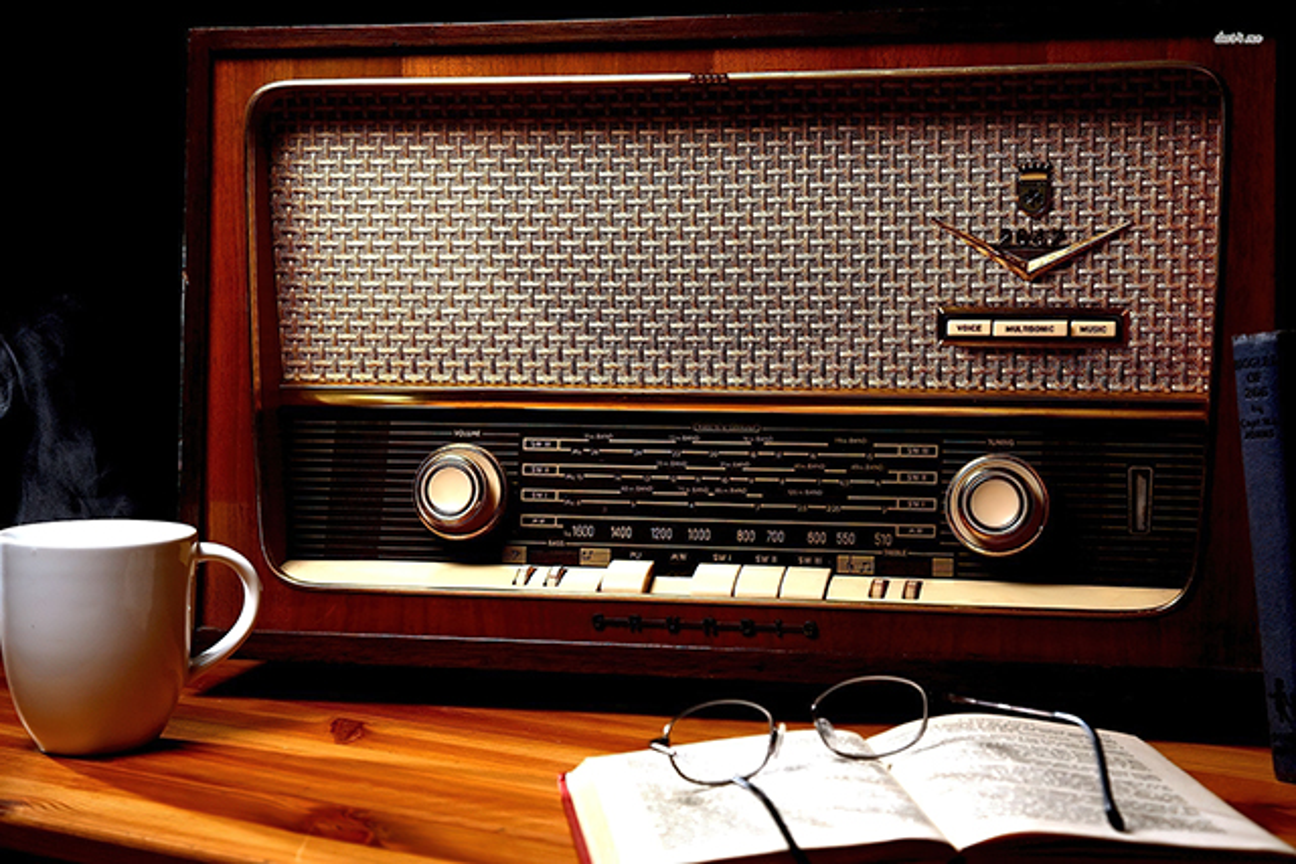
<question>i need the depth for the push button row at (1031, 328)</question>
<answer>98.6 cm</answer>
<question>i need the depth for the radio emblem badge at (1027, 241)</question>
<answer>98.7 cm</answer>
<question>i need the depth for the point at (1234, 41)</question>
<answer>95.2 cm</answer>
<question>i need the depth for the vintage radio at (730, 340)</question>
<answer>102.0 cm</answer>
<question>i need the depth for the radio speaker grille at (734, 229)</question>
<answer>101.6 cm</answer>
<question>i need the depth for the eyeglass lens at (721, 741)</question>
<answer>90.9 cm</answer>
